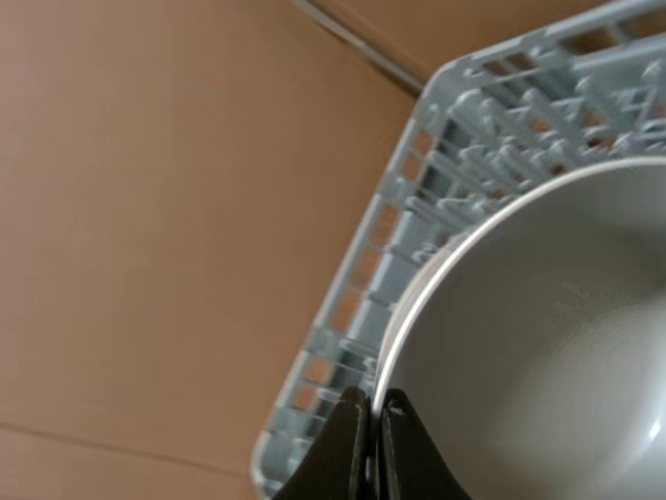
Question: Looking at this photo, would you say the point at (511, 182) is nearer to the camera than the point at (192, 261)?
A. Yes
B. No
Answer: A. Yes

Question: Looking at this photo, would you say the point at (566, 418) is nearer to the camera than the point at (342, 36)?
A. Yes
B. No
Answer: A. Yes

Question: Looking at this photo, would you say the point at (663, 61) is nearer to the camera than the point at (50, 204)?
A. No
B. Yes
Answer: B. Yes

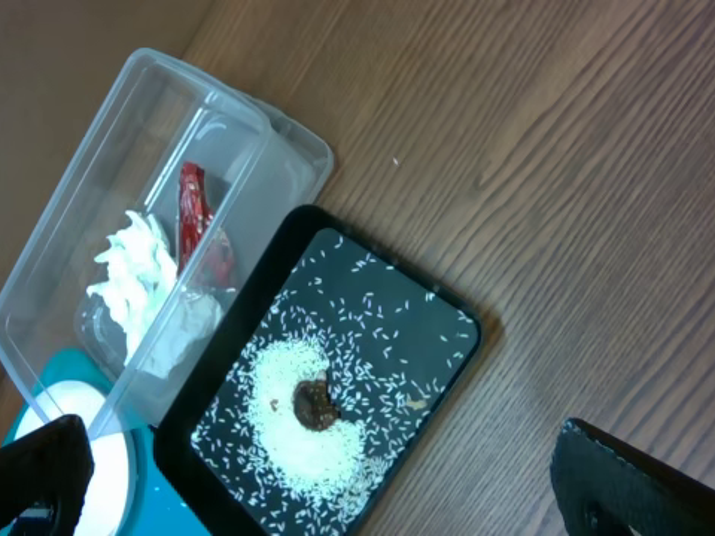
Question: Looking at this photo, would you say the point at (91, 322) is nearer to the camera than the point at (645, 344)?
A. No
B. Yes
Answer: A. No

Question: Looking at this photo, would you say the point at (615, 243) is nearer to the camera than the point at (72, 405)?
A. No
B. Yes
Answer: B. Yes

